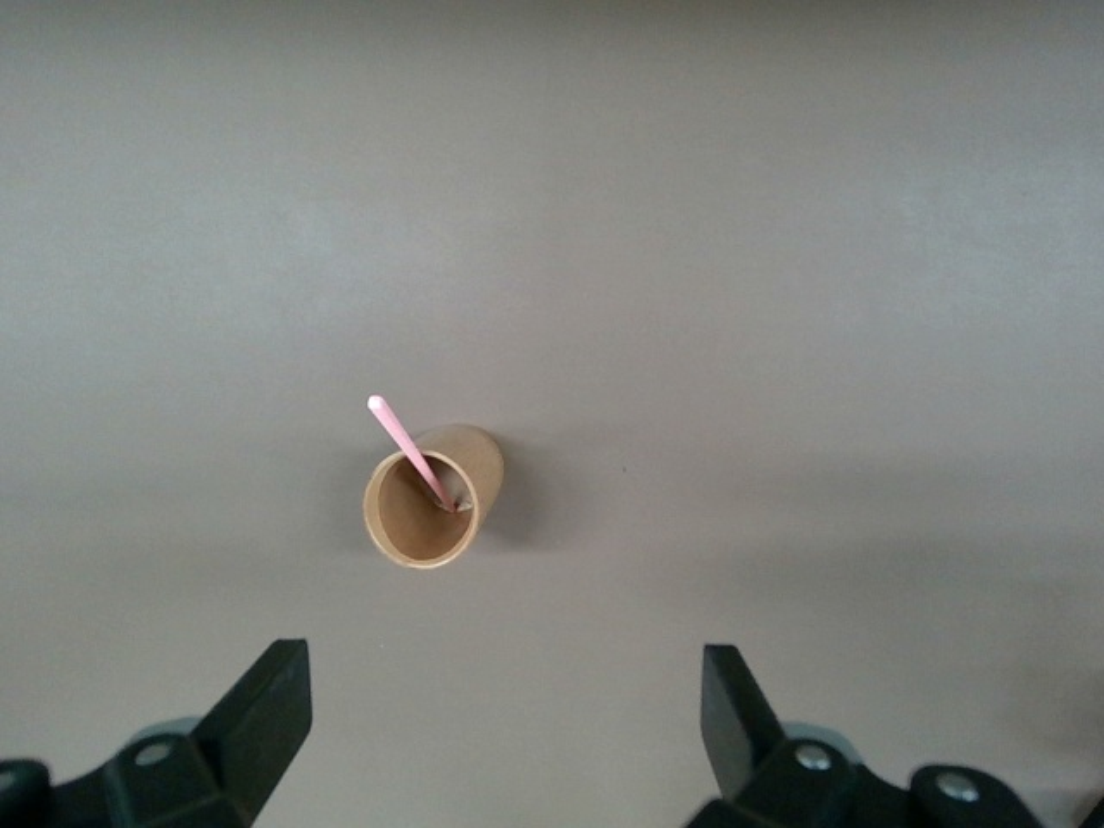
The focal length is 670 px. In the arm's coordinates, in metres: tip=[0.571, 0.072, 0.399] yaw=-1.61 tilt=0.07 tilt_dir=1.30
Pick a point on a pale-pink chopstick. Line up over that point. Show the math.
Pale-pink chopstick: at (376, 404)
Going straight down, the gripper lands at: (570, 438)
Offset right in the picture ≈ -0.102 m
Offset up in the picture ≈ 0.046 m
Picture right, in the arm's axes = (cos(yaw), sin(yaw)) = (cos(-1.61), sin(-1.61)) = (-0.039, -0.999)
Picture up, in the arm's axes = (-sin(yaw), cos(yaw)) = (0.999, -0.039)
Move = offset right * picture right + offset up * picture up = -0.102 * (-0.039, -0.999) + 0.046 * (0.999, -0.039) = (0.050, 0.100) m
New position = tip + move = (0.571, 0.072) + (0.050, 0.100) = (0.621, 0.172) m
Length of the move = sqrt(0.050^2 + 0.100^2) = 0.112 m
Lined up before the move (within 0.02 m)? 0.112 >= 0.02, so no
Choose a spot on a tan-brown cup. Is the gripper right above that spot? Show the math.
Tan-brown cup: at (423, 535)
Going straight down, the gripper lands at: (570, 438)
Offset right in the picture ≈ -0.113 m
Offset up in the picture ≈ -0.067 m
Picture right, in the arm's axes = (cos(yaw), sin(yaw)) = (cos(-1.61), sin(-1.61)) = (-0.039, -0.999)
Picture up, in the arm's axes = (-sin(yaw), cos(yaw)) = (0.999, -0.039)
Move = offset right * picture right + offset up * picture up = -0.113 * (-0.039, -0.999) + (-0.067) * (0.999, -0.039) = (-0.063, 0.116) m
New position = tip + move = (0.571, 0.072) + (-0.063, 0.116) = (0.508, 0.188) m
Length of the move = sqrt((-0.063)^2 + 0.116^2) = 0.132 m
Lined up (within 0.02 m)? 0.132 >= 0.02, so no
